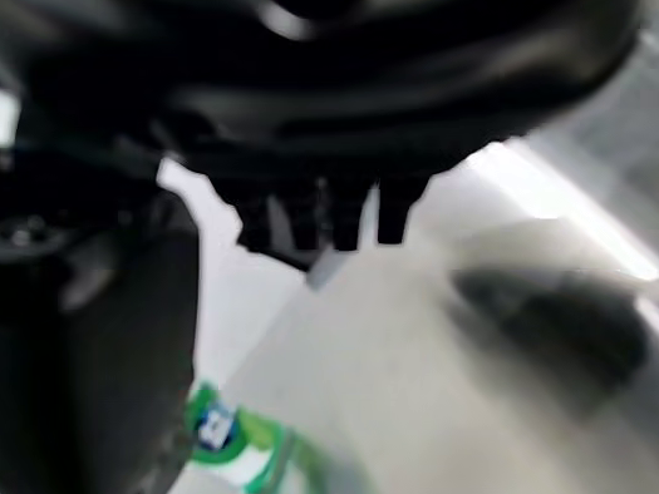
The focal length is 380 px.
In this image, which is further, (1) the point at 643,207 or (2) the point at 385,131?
(1) the point at 643,207

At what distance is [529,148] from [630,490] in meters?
0.11

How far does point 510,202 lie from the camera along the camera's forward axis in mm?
133

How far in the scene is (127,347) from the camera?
0.211ft

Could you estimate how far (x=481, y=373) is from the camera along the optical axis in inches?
4.14

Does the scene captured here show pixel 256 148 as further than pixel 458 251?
No

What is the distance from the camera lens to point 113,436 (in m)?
0.07

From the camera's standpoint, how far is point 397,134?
0.205ft

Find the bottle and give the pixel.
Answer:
(246,450)

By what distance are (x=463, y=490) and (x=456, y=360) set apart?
0.120 feet

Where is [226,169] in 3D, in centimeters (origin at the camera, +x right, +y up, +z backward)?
(-1.9, 1.4, -6.9)

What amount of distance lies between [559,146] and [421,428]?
102 millimetres

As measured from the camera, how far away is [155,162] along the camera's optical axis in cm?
6.7

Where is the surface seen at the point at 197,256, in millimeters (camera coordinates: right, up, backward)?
(-27, -2, -78)

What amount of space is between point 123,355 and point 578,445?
0.09 metres

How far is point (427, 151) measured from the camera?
0.224ft

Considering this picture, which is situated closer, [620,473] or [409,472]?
[620,473]

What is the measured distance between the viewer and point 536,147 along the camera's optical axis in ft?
0.44
